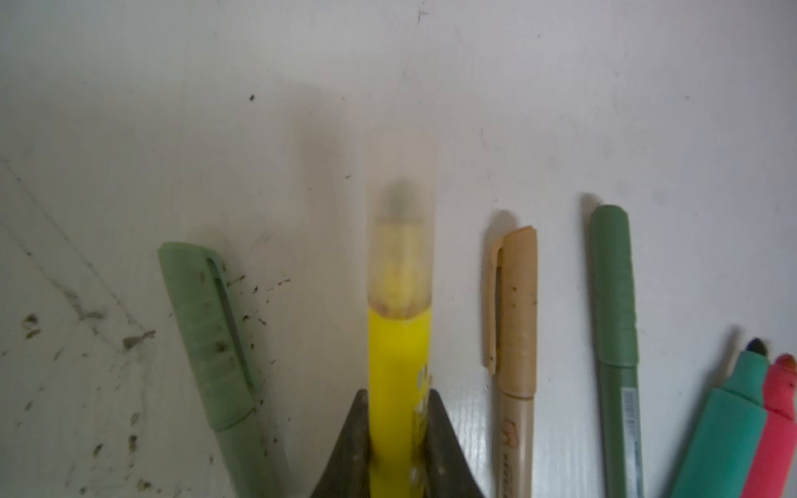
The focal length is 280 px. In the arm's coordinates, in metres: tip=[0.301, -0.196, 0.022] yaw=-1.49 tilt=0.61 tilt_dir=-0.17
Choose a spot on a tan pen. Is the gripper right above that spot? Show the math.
Tan pen: pixel (513, 256)
Going straight down, the gripper lands at: (397, 404)
Gap right in the image ≈ 0.044 m
Gap up in the image ≈ 0.049 m
Image right, in the arm's axes = (cos(yaw), sin(yaw)) = (cos(-1.49), sin(-1.49)) = (0.081, -0.997)
Image up, in the arm's axes = (-sin(yaw), cos(yaw)) = (0.997, 0.081)
Move = gap right * image right + gap up * image up = 0.044 * (0.081, -0.997) + 0.049 * (0.997, 0.081) = (0.052, -0.040) m
Target = tip + move = (0.301, -0.196) + (0.052, -0.040) = (0.353, -0.236) m
Length of the move = sqrt(0.052^2 + (-0.040)^2) = 0.066 m
Lined up (within 0.02 m)? 0.066 >= 0.02, so no
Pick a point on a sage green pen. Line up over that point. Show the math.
Sage green pen: pixel (192, 267)
Going straight down, the gripper lands at: (397, 404)
Gap right in the image ≈ -0.068 m
Gap up in the image ≈ 0.045 m
Image right, in the arm's axes = (cos(yaw), sin(yaw)) = (cos(-1.49), sin(-1.49)) = (0.081, -0.997)
Image up, in the arm's axes = (-sin(yaw), cos(yaw)) = (0.997, 0.081)
Move = gap right * image right + gap up * image up = -0.068 * (0.081, -0.997) + 0.045 * (0.997, 0.081) = (0.039, 0.071) m
Target = tip + move = (0.301, -0.196) + (0.039, 0.071) = (0.340, -0.125) m
Length of the move = sqrt(0.039^2 + 0.071^2) = 0.081 m
Lined up to begin with (within 0.02 m)? 0.081 >= 0.02, so no
